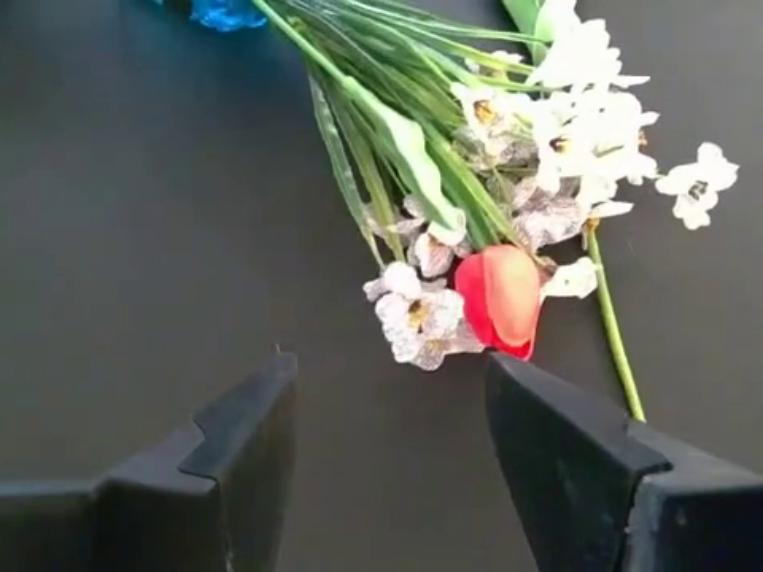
Measure how far the green stem seen at (619, 355) is from the gripper's fingertips. I need it in centimeters.
Answer:
14.8 cm
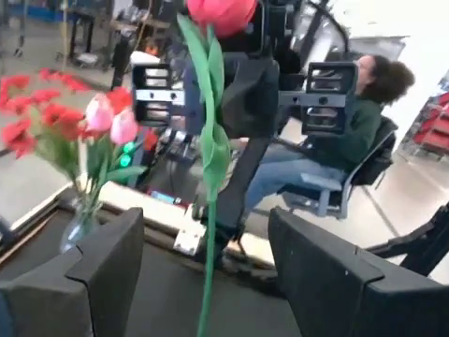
Measure how far the pale pink tulip seen at (98, 110) is from the gripper's fingertips. I need it in centimeters.
Answer:
31.4 cm
